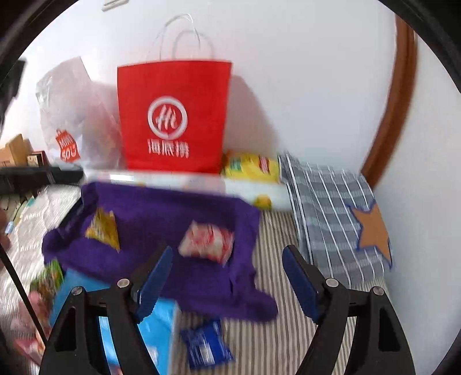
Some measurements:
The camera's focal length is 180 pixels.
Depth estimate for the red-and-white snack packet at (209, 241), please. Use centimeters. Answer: 26.1 centimeters
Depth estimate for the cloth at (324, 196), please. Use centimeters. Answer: 35.2 centimeters
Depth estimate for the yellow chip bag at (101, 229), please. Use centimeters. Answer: 21.9 centimeters
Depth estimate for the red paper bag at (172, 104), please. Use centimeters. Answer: 28.1 centimeters
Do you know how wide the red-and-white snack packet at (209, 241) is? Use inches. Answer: 3.0 inches
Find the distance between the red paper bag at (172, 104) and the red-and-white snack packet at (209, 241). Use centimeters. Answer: 25.0 centimeters
